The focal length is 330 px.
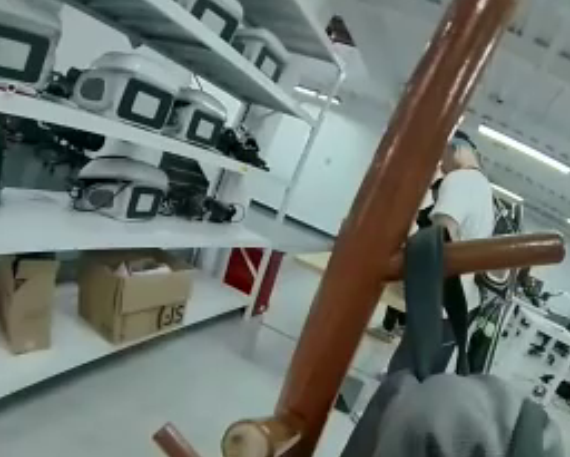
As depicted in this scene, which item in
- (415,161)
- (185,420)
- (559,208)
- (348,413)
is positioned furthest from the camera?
(559,208)

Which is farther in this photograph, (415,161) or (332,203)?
(332,203)

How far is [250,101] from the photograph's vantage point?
2411mm

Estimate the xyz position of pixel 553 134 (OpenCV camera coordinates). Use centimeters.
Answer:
(302.1, -132.7, 319.9)

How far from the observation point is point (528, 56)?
2150 mm

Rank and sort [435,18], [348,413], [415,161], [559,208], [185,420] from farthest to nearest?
1. [559,208]
2. [435,18]
3. [348,413]
4. [185,420]
5. [415,161]

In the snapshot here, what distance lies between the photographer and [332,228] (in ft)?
17.251

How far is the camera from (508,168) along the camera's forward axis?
4.323m

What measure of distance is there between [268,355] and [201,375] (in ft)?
1.641

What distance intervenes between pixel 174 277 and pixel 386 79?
3.835 metres

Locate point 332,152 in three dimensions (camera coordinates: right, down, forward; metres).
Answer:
(0.687, -1.168, 5.288)

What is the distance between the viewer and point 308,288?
3.628 meters

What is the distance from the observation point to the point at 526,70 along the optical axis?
2.494 metres

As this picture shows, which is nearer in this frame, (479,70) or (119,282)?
(479,70)

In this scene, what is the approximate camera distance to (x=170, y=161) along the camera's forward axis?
14.068 ft

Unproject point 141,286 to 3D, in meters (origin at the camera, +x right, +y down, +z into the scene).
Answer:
(-0.596, 0.215, 1.442)

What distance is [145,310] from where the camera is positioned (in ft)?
4.926

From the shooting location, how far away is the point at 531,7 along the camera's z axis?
1844mm

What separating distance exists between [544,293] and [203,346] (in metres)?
4.663

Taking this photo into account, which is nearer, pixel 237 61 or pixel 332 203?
pixel 237 61

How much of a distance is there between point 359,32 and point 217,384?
3299 millimetres

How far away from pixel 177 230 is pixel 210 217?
0.468 meters

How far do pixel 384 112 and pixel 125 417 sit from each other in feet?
16.075
